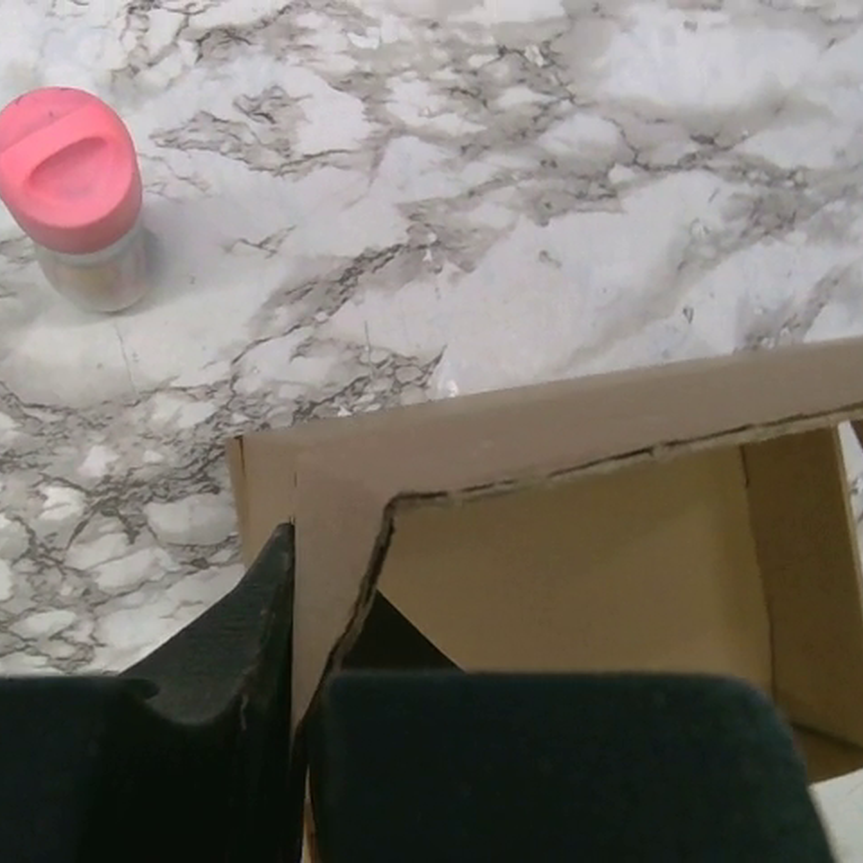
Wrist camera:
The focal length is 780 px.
Set the gripper width for the pink cap at 63,169: how wide is it? Tell me briefly.
About 4.0 centimeters across.

Depth check: which is nearer the camera, the pink cap at 63,169 or the paper box at 592,522? Answer in a sentence.
That would be the pink cap.

